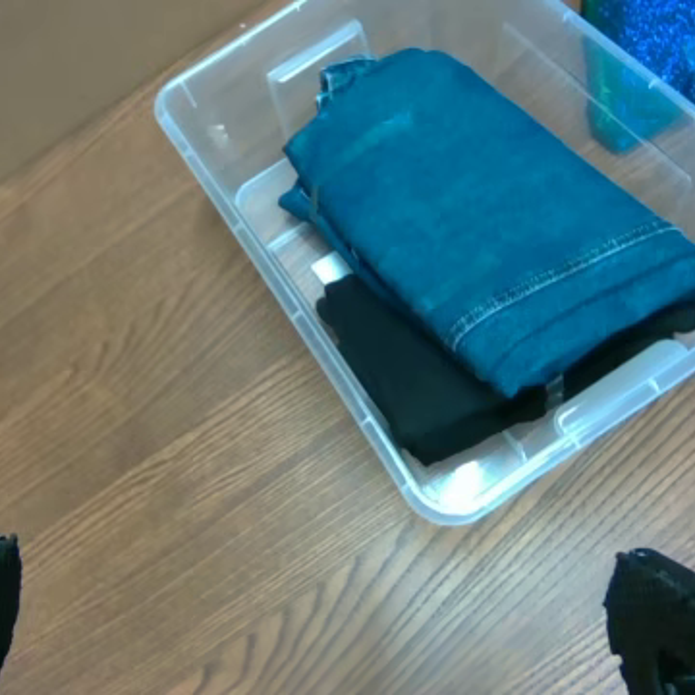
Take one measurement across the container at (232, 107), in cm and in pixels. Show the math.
True size ≈ 27.2 cm
Edges: (292, 321), (655, 79)
Apparent size = √((655 - 292)² + (321 - 79)²) = 436 px
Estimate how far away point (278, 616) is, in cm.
44.8
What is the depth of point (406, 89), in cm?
49.0
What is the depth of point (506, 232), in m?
0.416
